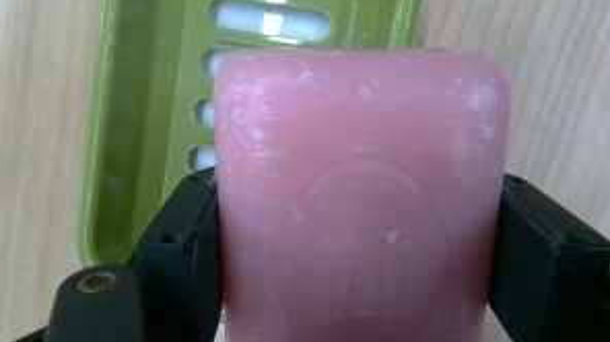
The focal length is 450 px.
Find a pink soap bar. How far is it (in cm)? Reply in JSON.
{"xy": [361, 132], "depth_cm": 6.5}
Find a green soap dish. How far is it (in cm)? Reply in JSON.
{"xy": [200, 3], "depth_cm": 15.4}
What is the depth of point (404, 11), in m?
0.13
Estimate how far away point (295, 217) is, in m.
0.07
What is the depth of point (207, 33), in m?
0.15
